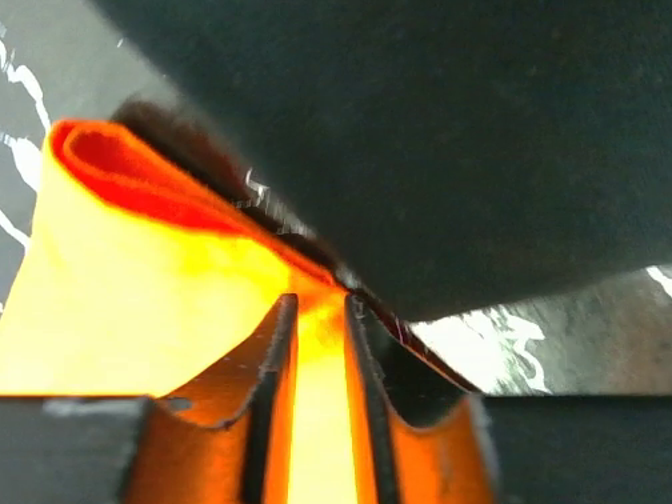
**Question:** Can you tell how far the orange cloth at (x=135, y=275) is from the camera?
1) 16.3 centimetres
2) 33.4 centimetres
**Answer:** 1

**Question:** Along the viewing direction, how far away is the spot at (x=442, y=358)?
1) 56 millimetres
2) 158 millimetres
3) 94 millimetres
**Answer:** 2

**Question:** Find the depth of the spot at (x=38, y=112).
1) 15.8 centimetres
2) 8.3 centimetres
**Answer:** 1

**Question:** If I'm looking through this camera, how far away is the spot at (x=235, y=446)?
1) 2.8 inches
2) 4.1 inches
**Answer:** 1

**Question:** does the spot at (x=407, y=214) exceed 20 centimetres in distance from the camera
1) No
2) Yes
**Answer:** 1

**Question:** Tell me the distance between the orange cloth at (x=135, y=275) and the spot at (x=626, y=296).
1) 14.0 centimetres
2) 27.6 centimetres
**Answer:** 1

